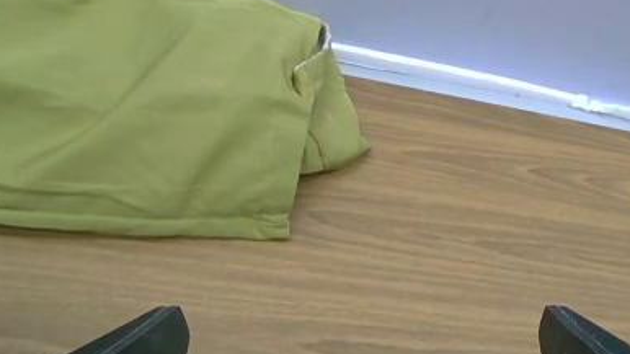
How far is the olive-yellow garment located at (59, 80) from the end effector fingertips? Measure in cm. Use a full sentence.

The Euclidean distance from the gripper fingertips to the olive-yellow garment located at (59, 80) is 31.0 centimetres.

